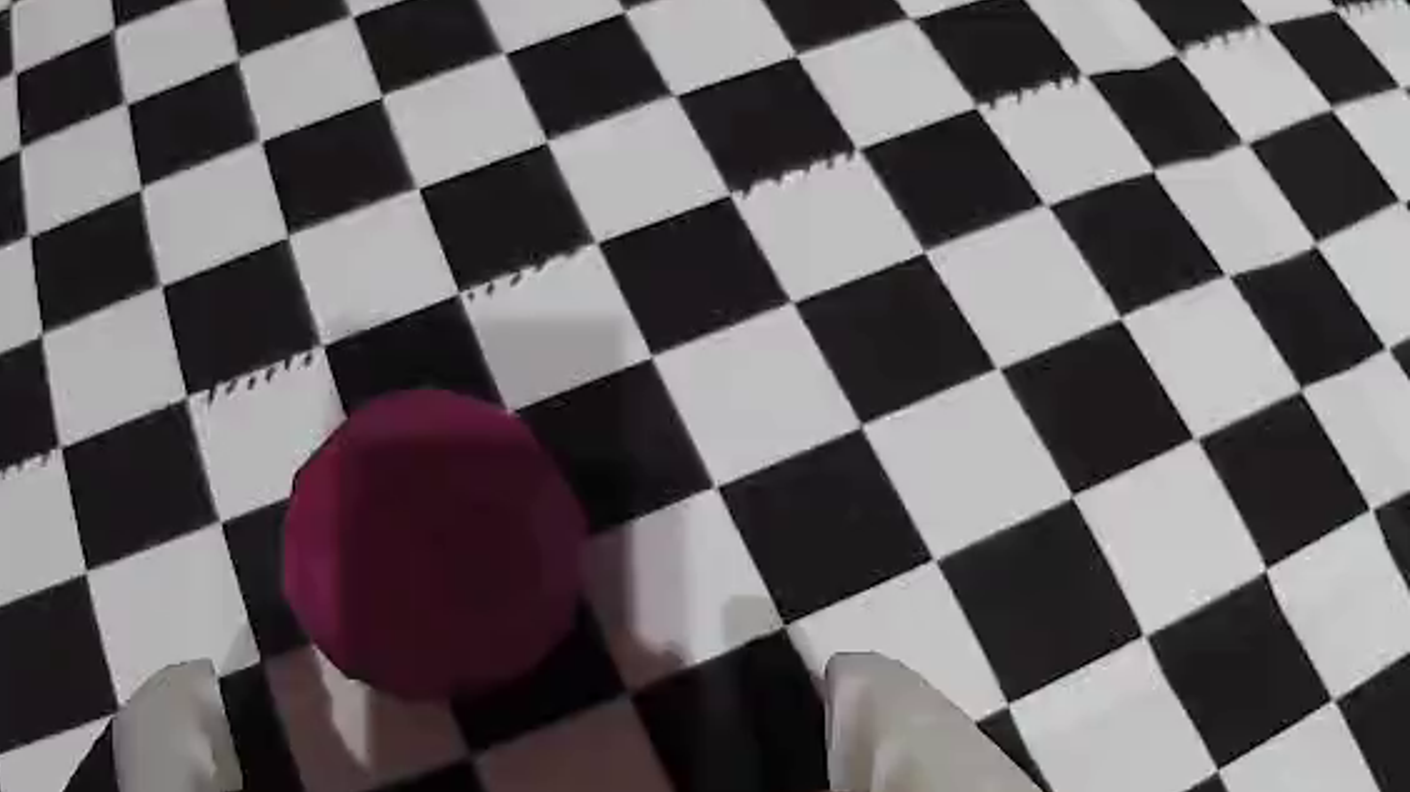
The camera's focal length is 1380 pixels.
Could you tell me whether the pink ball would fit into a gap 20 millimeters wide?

no

